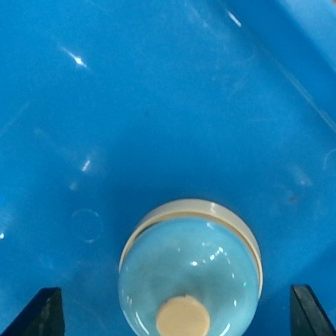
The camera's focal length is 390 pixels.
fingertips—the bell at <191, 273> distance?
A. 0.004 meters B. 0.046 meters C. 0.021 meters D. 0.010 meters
C

